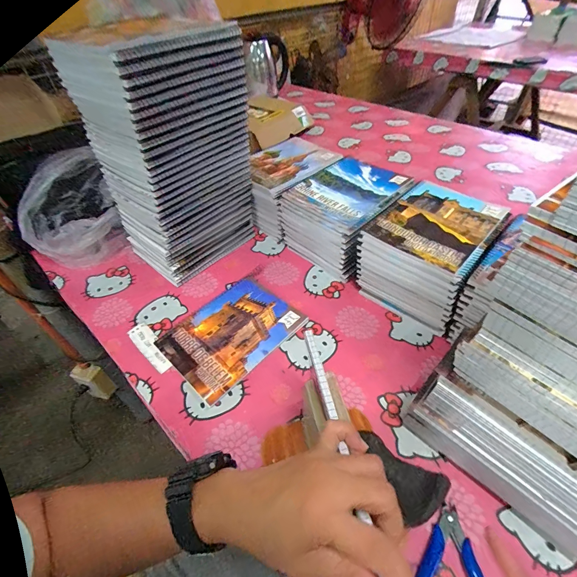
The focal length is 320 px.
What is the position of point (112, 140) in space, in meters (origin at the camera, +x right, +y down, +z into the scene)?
(-0.242, -0.204, 0.436)

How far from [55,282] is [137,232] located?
0.624ft

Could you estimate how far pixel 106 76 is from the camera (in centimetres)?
33.5

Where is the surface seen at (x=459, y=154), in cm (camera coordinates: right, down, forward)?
(48.9, -38.5, 90.4)

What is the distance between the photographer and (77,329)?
862 millimetres

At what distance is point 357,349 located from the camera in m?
0.478

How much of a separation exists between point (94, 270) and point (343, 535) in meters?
0.621

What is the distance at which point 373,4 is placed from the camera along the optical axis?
1513 mm

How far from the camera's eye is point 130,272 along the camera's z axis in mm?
608

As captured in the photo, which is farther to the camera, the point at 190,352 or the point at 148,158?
the point at 190,352

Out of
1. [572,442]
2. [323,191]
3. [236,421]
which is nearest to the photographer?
[572,442]

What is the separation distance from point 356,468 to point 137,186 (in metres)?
0.472

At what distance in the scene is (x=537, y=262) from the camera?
0.194 metres

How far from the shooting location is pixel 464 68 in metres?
1.668

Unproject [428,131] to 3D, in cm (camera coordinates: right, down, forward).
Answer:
(45.2, -50.7, 102.0)

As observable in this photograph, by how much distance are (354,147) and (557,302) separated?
87.5cm

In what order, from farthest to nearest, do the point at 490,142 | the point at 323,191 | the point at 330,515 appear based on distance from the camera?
the point at 490,142, the point at 323,191, the point at 330,515

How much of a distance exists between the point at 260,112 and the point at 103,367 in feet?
3.015

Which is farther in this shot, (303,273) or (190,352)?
(303,273)

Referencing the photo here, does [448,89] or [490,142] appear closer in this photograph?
[490,142]

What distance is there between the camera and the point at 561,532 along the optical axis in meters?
0.308

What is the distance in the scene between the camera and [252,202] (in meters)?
0.632

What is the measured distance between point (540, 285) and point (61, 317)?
99.2cm
